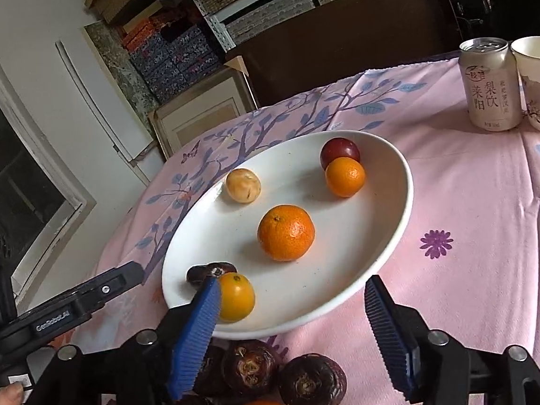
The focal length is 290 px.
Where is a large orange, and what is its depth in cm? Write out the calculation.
Pixel: (285, 229)
Endpoints: (267, 254), (305, 210)
Size in the image = √((305 - 267)² + (254 - 210)²) = 58 px
Physical size ≈ 4.7 cm
Distance = focal length × physical size / size in the image = 290 × 4.7 / 58 = 23.5 cm
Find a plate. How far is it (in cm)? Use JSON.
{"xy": [358, 231], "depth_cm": 23.6}
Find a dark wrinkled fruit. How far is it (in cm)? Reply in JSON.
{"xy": [311, 382], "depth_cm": 14.7}
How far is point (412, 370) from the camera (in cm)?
6.7
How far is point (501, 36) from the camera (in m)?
0.653
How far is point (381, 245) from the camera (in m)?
0.191
